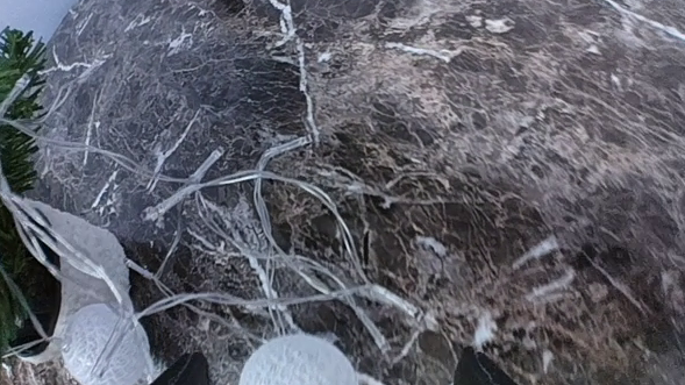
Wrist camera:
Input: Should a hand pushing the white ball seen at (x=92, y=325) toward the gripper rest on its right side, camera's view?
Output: no
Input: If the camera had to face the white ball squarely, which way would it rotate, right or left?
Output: left
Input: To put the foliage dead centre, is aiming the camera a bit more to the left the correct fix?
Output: yes
